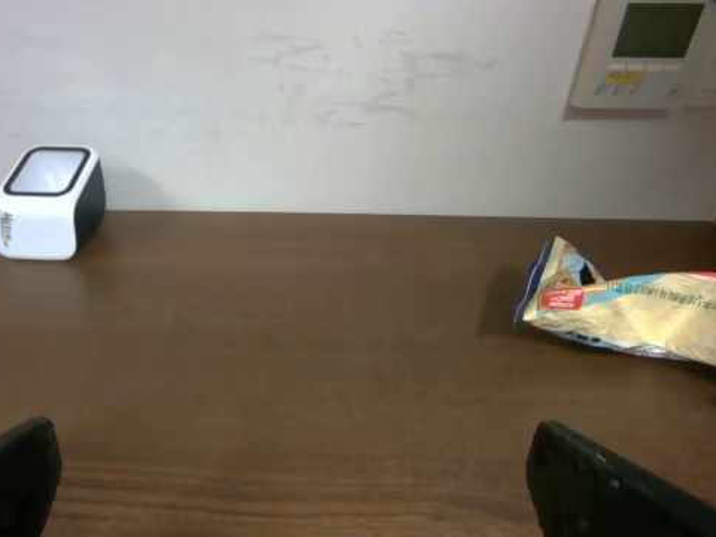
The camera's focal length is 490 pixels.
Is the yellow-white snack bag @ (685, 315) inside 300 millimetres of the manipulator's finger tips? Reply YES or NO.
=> NO
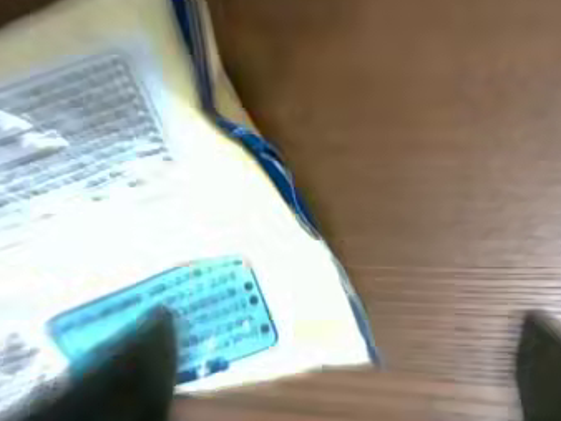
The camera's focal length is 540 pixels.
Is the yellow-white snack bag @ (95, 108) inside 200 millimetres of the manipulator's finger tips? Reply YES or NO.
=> YES
